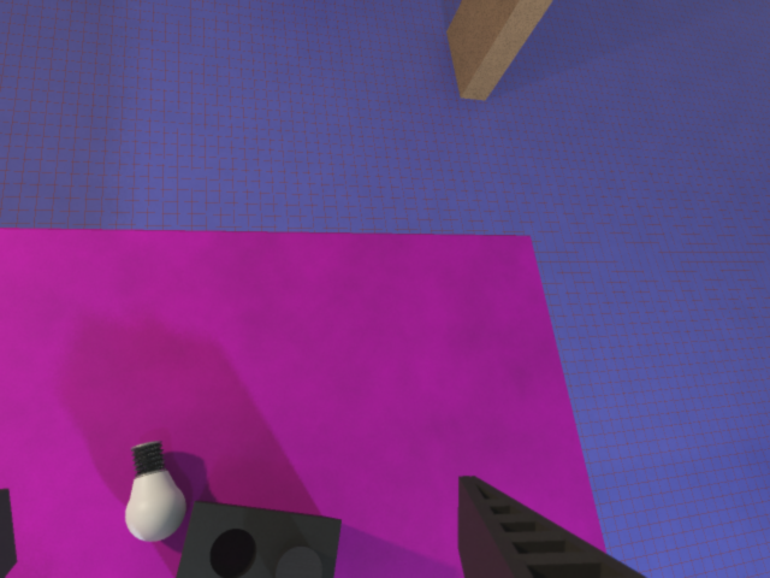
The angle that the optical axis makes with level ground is 63 degrees.
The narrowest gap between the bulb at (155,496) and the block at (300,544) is 0.5 centimetres.
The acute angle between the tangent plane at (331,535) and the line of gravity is 90 degrees.
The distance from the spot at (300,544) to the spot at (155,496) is 8.2 centimetres.
